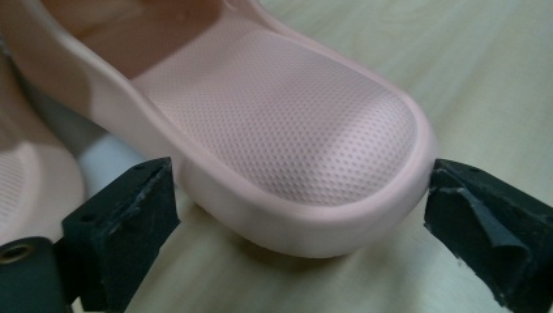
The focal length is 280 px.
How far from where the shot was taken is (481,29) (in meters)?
0.191

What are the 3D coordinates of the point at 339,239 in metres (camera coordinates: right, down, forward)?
(0.020, 0.027, 0.091)

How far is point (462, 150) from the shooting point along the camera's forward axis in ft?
0.446

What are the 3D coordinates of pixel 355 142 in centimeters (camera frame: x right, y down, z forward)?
(2.9, -0.5, 10.3)

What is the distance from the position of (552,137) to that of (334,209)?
0.127 metres

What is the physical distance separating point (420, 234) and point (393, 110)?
53 mm

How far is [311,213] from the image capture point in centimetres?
8.3

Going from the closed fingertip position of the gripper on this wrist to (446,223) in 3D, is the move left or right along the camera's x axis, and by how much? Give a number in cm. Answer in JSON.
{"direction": "right", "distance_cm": 4.0}

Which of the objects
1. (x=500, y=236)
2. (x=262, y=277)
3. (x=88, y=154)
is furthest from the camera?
(x=88, y=154)

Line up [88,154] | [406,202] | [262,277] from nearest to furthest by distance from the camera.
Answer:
[406,202] < [262,277] < [88,154]

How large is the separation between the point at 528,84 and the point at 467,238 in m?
0.137

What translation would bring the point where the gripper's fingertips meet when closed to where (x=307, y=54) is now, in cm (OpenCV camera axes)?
(0.7, -6.3, 3.9)

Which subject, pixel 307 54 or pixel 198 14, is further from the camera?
pixel 198 14

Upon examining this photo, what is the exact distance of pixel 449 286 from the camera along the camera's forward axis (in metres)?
0.103

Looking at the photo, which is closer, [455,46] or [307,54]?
[307,54]

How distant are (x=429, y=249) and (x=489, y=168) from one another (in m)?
0.052

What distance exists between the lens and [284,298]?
10.6 centimetres

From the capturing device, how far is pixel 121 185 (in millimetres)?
73

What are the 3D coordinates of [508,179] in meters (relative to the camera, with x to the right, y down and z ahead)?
(0.103, 0.010, 0.125)

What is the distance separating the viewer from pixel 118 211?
6.4cm

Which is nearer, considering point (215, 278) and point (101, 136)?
point (215, 278)

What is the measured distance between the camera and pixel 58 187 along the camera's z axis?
11.1 cm

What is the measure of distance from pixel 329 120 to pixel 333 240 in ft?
0.152

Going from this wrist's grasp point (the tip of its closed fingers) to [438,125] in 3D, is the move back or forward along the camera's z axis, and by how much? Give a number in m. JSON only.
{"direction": "forward", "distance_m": 0.033}

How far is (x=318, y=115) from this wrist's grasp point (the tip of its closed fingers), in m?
0.026

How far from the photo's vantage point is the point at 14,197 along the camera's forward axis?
0.101m

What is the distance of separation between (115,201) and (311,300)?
77mm
